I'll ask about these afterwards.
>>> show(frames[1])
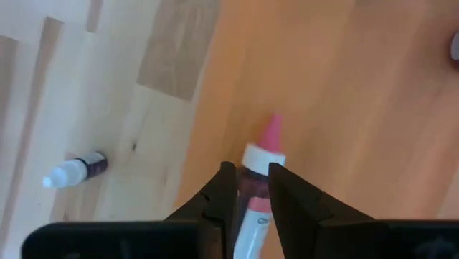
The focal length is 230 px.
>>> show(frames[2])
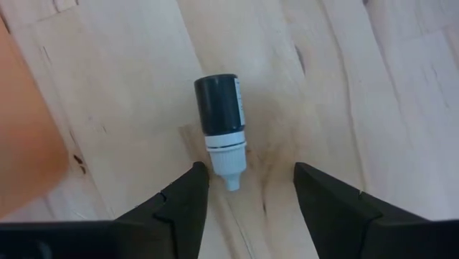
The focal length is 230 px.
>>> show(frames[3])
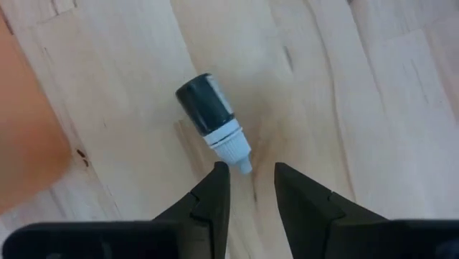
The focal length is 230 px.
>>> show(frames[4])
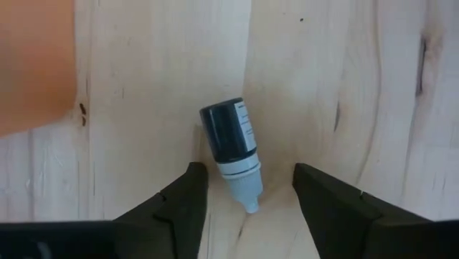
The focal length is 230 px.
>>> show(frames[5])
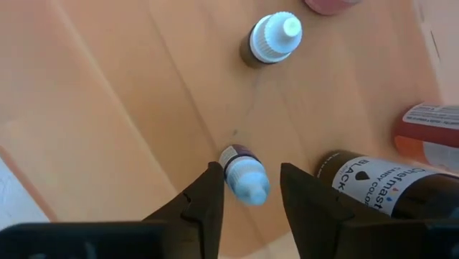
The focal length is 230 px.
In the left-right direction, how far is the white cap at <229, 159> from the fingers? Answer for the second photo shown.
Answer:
Left 1.1 cm
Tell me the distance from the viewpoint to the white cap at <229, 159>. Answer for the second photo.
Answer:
9.8 cm
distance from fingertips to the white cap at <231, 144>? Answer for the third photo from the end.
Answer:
1.9 cm
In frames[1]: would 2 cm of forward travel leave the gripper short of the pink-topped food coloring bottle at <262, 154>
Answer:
Yes
